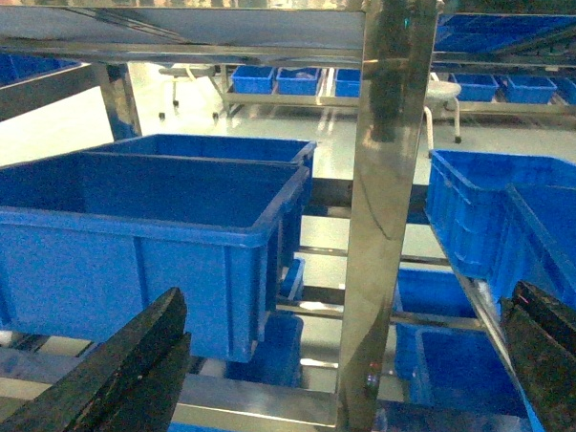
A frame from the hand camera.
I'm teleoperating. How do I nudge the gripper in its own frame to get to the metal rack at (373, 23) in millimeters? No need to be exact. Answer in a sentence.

Relative to the gripper's fingertips, the metal rack at (373, 23) is positioned 25 millimeters right, 53 millimeters up and 159 millimeters forward.

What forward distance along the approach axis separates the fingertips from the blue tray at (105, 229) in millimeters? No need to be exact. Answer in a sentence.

In the pointing direction, the distance still to close between the jaws and the blue tray at (105, 229) is 262 millimeters.

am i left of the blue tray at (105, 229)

no

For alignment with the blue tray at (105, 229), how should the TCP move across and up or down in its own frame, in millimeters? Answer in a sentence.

The in-plane displacement from the gripper axis to the blue tray at (105, 229) amounts to 223 millimeters left and 147 millimeters down.

